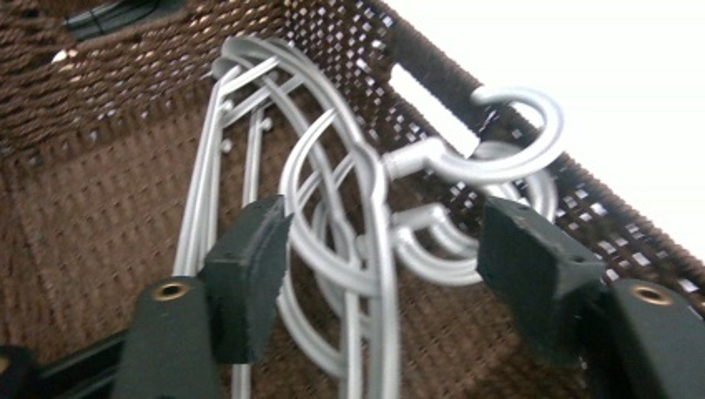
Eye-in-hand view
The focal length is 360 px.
Estimate depth: the surface at (55, 240). (in centimeters) Round it.
Answer:
25 centimetres.
How far is the surface at (622, 82) from where the picture was taken (centimeters)? Round it.
Answer:
I'd say 39 centimetres.
The surface at (77, 285) or the surface at (248, 140): which one is nearer the camera?
Answer:
Going with the surface at (77, 285).
How far into the scene is the surface at (424, 100), counting from the camera (centimeters)? Round it.
Answer:
It's 23 centimetres away.
